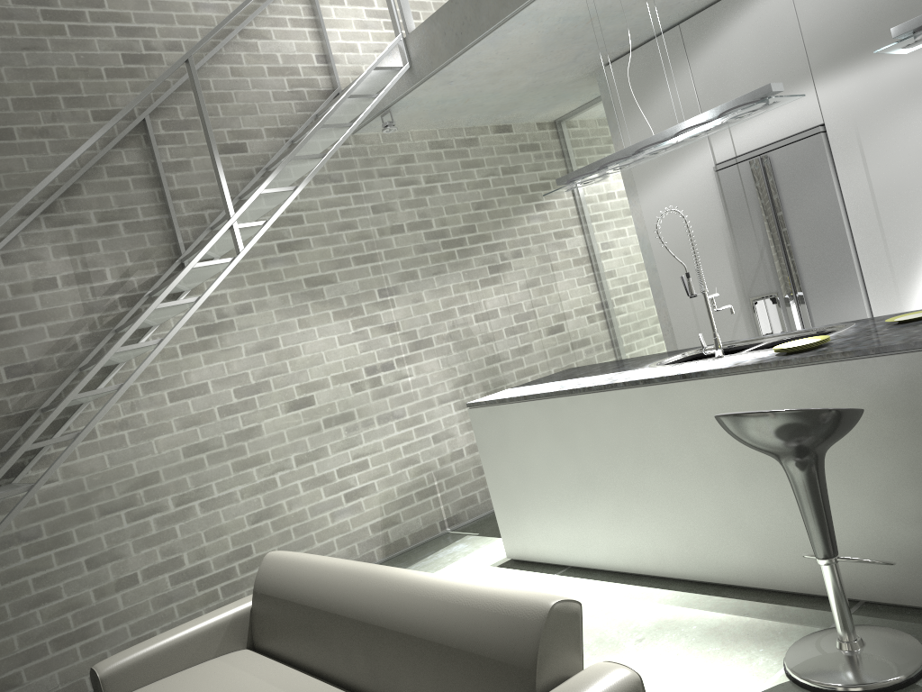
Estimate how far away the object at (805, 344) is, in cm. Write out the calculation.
Endpoints: (773, 350), (830, 338)
Real size ≈ 23.4 cm
Size in the image = √((830 − 773)² + (350 − 338)²) = 58 px
Focal length ≈ 800 px
Depth = focal length × real size / size in the image = 800 × 23.4 / 58 = 322.8 cm
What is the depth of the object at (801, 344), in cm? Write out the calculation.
Endpoints: (774, 351), (830, 339)
Real size ≈ 23.2 cm
Size in the image = √((830 − 774)² + (351 − 339)²) = 57 px
Depth = focal length × real size / size in the image = 800 × 23.2 / 57 = 325.6 cm
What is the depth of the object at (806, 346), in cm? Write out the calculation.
Endpoints: (774, 351), (830, 339)
Real size ≈ 23.1 cm
Size in the image = √((830 − 774)² + (351 − 339)²) = 57 px
Depth = focal length × real size / size in the image = 800 × 23.1 / 57 = 324.2 cm
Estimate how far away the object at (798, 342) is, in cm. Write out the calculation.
Endpoints: (773, 349), (830, 339)
Real size ≈ 23.3 cm
Size in the image = √((830 − 773)² + (349 − 339)²) = 58 px
Depth = focal length × real size / size in the image = 800 × 23.3 / 58 = 321.4 cm
